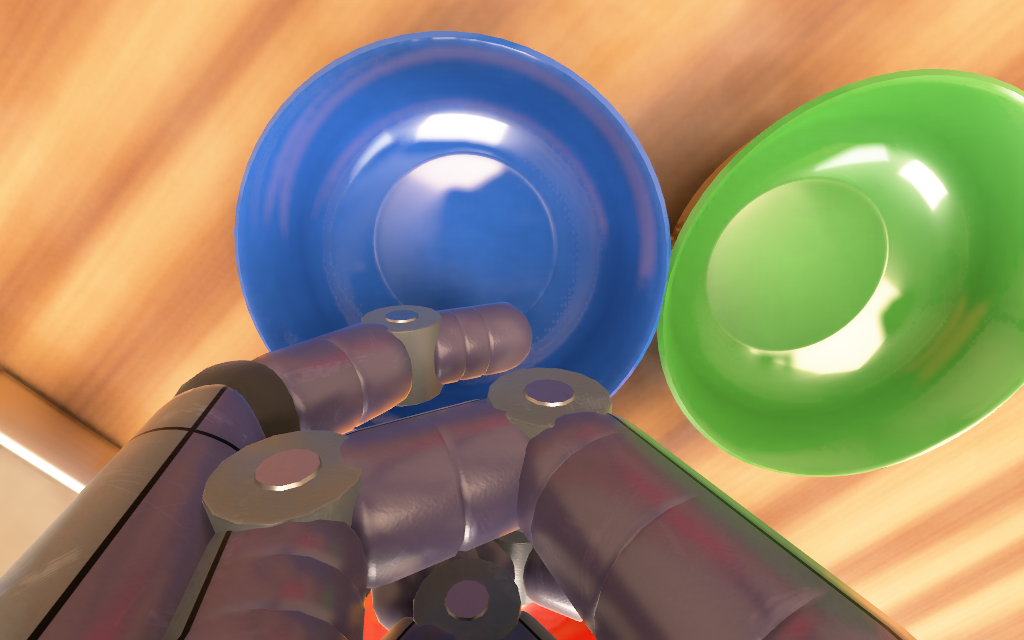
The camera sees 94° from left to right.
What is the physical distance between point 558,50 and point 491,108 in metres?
0.032

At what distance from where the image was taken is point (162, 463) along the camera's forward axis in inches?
2.36

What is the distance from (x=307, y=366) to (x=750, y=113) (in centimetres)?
15.8

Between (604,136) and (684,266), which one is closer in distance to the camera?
(604,136)

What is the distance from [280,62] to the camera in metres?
0.156

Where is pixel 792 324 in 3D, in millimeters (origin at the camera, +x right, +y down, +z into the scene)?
(105, 2, 181)

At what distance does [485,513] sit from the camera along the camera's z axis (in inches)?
2.69

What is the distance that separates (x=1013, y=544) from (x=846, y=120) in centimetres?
23.1

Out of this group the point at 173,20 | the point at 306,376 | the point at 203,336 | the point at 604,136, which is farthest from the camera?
the point at 203,336

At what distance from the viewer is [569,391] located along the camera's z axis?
0.082m

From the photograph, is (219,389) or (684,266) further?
(684,266)

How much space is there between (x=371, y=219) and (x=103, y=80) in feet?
0.314

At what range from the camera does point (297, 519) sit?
0.055 meters

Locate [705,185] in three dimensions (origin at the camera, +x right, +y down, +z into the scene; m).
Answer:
(0.054, -0.038, 0.136)

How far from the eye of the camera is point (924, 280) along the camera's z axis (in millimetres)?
169

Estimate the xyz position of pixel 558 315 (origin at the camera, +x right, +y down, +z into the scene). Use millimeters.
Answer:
(17, -2, 174)

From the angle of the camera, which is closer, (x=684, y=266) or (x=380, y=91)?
(x=380, y=91)

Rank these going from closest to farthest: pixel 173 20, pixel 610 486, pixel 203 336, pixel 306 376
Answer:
pixel 610 486 → pixel 306 376 → pixel 173 20 → pixel 203 336

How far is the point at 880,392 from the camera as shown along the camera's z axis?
0.173 m

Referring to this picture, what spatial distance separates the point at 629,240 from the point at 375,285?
0.293 feet

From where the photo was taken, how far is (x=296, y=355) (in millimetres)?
94

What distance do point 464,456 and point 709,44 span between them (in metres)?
0.154

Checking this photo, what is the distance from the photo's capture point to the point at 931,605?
243 millimetres
